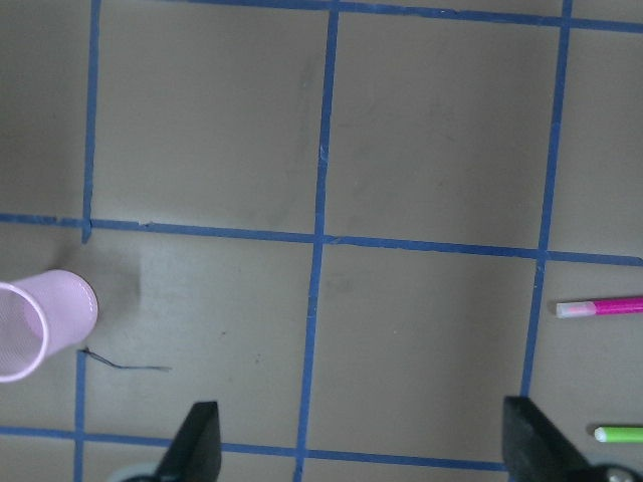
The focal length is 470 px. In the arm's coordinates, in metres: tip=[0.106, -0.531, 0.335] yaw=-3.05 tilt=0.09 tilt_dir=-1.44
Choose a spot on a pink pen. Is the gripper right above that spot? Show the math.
Pink pen: pixel (602, 306)
Going straight down, the gripper lands at: (337, 288)
Error right in the picture ≈ 0.277 m
Error up in the picture ≈ -0.023 m
Picture right, in the arm's axes = (cos(yaw), sin(yaw)) = (cos(-3.05), sin(-3.05)) = (-0.996, -0.091)
Picture up, in the arm's axes = (-sin(yaw), cos(yaw)) = (0.091, -0.996)
Move = error right × picture right + error up × picture up = 0.277 × (-0.996, -0.091) + (-0.023) × (0.091, -0.996) = (-0.278, -0.002) m
New position = tip + move = (0.106, -0.531) + (-0.278, -0.002) = (-0.172, -0.533) m
Length of the move = √((-0.278)² + (-0.002)²) = 0.278 m
Lined up (within 0.02 m)? 0.278 ≥ 0.02, so no
